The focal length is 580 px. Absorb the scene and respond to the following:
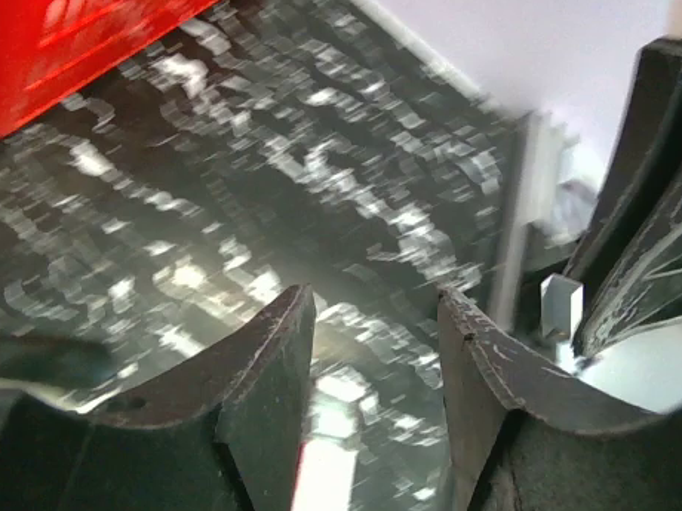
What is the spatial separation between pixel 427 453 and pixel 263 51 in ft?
1.32

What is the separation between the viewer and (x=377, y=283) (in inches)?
20.88

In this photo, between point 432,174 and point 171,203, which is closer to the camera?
point 171,203

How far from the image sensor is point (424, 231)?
589mm

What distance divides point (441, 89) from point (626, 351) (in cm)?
40.0

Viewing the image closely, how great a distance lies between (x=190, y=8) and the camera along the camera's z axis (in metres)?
0.49

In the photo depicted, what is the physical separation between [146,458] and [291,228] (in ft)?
1.50

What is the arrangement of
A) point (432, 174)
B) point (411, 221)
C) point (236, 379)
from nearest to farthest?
point (236, 379)
point (411, 221)
point (432, 174)

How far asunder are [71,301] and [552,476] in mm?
387

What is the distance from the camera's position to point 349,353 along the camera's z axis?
485 mm

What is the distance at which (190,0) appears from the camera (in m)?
0.47

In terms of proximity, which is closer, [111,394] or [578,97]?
[111,394]

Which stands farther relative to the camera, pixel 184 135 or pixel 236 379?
pixel 184 135

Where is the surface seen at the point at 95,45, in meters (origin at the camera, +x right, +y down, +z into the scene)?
(-0.162, -0.139, 0.384)

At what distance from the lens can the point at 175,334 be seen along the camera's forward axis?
415mm

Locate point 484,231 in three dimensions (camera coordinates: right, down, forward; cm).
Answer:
(16.1, -2.7, 64.2)

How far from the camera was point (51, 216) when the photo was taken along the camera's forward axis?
1.316 ft

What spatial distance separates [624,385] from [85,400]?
1.938ft

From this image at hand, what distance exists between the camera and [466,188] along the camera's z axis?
2.142ft

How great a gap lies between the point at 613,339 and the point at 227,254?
316 millimetres

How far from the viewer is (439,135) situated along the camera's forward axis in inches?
26.18

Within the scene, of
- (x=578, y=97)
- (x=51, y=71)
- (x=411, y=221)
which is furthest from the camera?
(x=578, y=97)

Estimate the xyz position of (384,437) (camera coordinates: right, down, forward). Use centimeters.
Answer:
(3.6, 14.7, 47.3)
